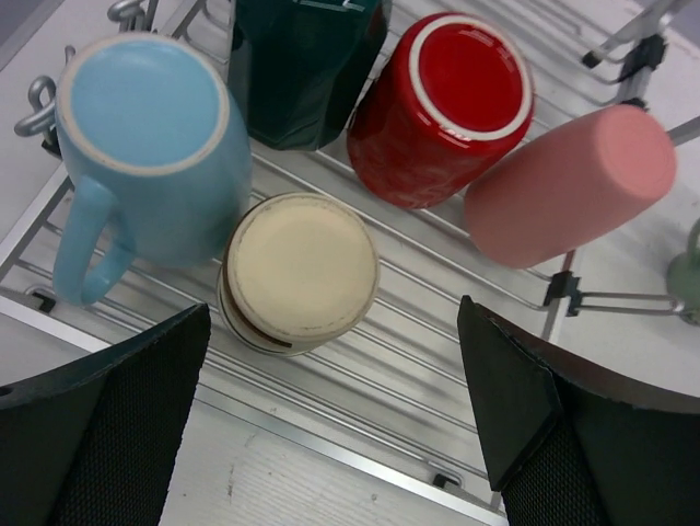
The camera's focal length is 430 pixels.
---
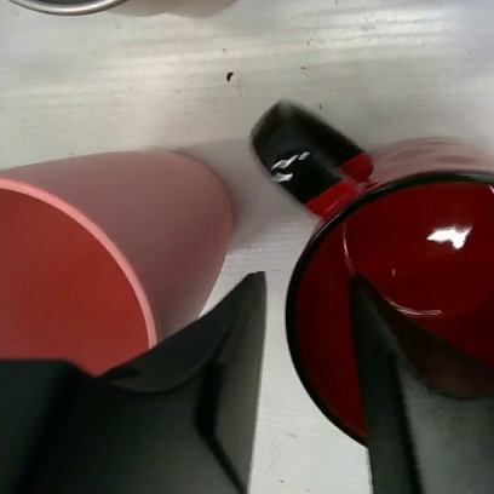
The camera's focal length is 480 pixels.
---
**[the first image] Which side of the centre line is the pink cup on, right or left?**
right

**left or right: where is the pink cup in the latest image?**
left

